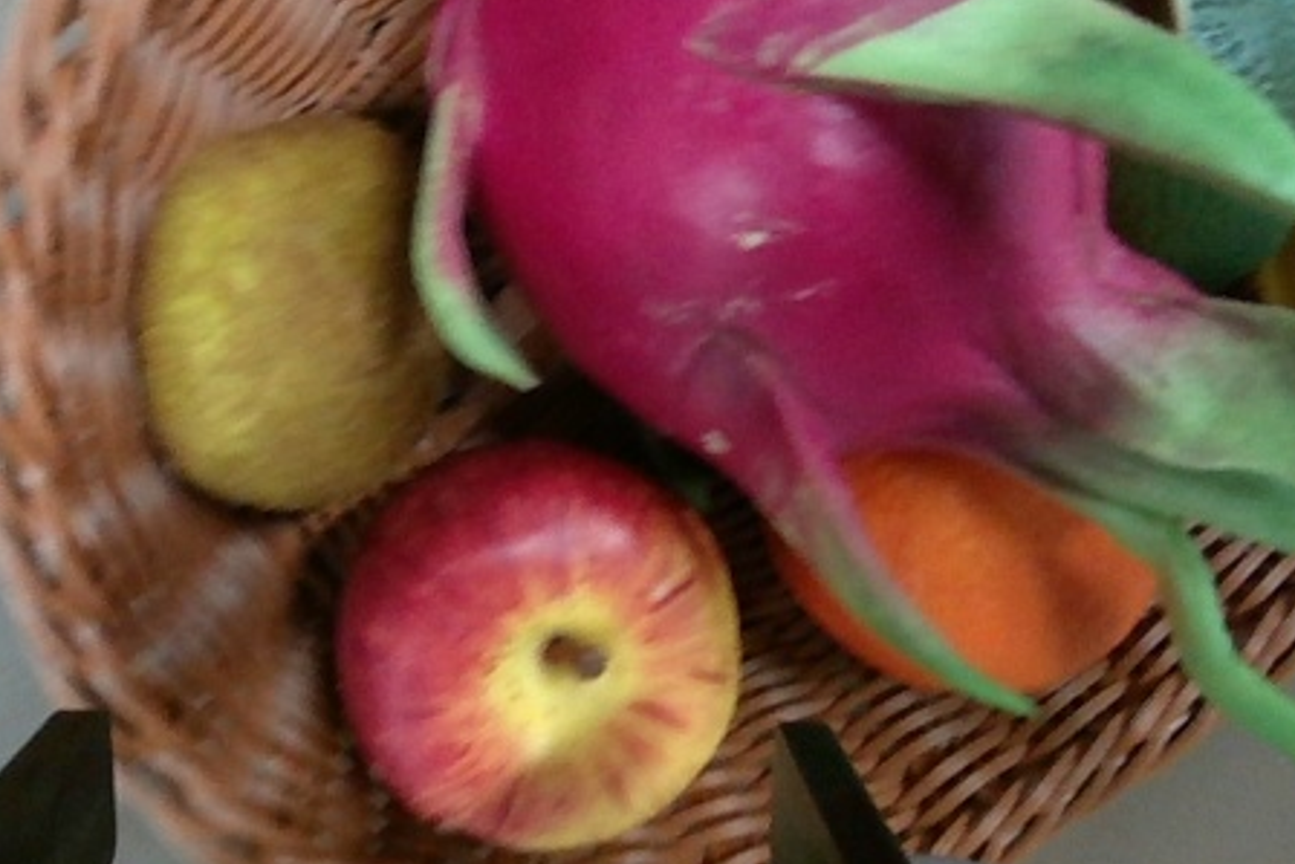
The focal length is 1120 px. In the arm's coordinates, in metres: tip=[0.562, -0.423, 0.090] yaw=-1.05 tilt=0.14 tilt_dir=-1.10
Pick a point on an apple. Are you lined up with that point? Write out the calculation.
Apple: pixel (541, 642)
Where the gripper would land: (436, 735)
Gap right in the image ≈ 0.018 m
Gap up in the image ≈ 0.014 m
Image right, in the arm's axes = (cos(yaw), sin(yaw)) = (cos(-1.05), sin(-1.05)) = (0.498, -0.867)
Image up, in the arm's axes = (-sin(yaw), cos(yaw)) = (0.867, 0.498)
Move = gap right * image right + gap up * image up = 0.018 * (0.498, -0.867) + 0.014 * (0.867, 0.498) = (0.021, -0.009) m
New position = tip + move = (0.562, -0.423) + (0.021, -0.009) = (0.583, -0.432) m
Distance to move = sqrt(0.021^2 + (-0.009)^2) = 0.023 m
Lined up (within 0.02 m)? 0.023 >= 0.02, so no
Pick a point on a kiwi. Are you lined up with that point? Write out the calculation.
Kiwi: pixel (276, 319)
Where the gripper would land: (436, 735)
Gap right in the image ≈ -0.023 m
Gap up in the image ≈ 0.069 m
Image right, in the arm's axes = (cos(yaw), sin(yaw)) = (cos(-1.05), sin(-1.05)) = (0.498, -0.867)
Image up, in the arm's axes = (-sin(yaw), cos(yaw)) = (0.867, 0.498)
Move = gap right * image right + gap up * image up = -0.023 * (0.498, -0.867) + 0.069 * (0.867, 0.498) = (0.048, 0.054) m
New position = tip + move = (0.562, -0.423) + (0.048, 0.054) = (0.610, -0.369) m
Distance to move = sqrt(0.048^2 + 0.054^2) = 0.072 m
Lined up (within 0.02 m)? 0.072 >= 0.02, so no
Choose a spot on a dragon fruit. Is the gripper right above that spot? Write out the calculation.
Dragon fruit: pixel (796, 209)
Where the gripper would land: (436, 735)
Gap right in the image ≈ 0.046 m
Gap up in the image ≈ 0.083 m
Image right, in the arm's axes = (cos(yaw), sin(yaw)) = (cos(-1.05), sin(-1.05)) = (0.498, -0.867)
Image up, in the arm's axes = (-sin(yaw), cos(yaw)) = (0.867, 0.498)
Move = gap right * image right + gap up * image up = 0.046 * (0.498, -0.867) + 0.083 * (0.867, 0.498) = (0.095, 0.001) m
New position = tip + move = (0.562, -0.423) + (0.095, 0.001) = (0.657, -0.422) m
Distance to move = sqrt(0.095^2 + 0.001^2) = 0.095 m
Lined up (within 0.02 m)? 0.095 >= 0.02, so no
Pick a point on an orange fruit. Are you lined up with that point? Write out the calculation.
Orange fruit: pixel (969, 567)
Where the gripper would land: (436, 735)
Gap right in the image ≈ 0.093 m
Gap up in the image ≈ 0.022 m
Image right, in the arm's axes = (cos(yaw), sin(yaw)) = (cos(-1.05), sin(-1.05)) = (0.498, -0.867)
Image up, in the arm's axes = (-sin(yaw), cos(yaw)) = (0.867, 0.498)
Move = gap right * image right + gap up * image up = 0.093 * (0.498, -0.867) + 0.022 * (0.867, 0.498) = (0.065, -0.070) m
New position = tip + move = (0.562, -0.423) + (0.065, -0.070) = (0.627, -0.493) m
Distance to move = sqrt(0.065^2 + (-0.070)^2) = 0.096 m
Lined up (within 0.02 m)? 0.096 >= 0.02, so no
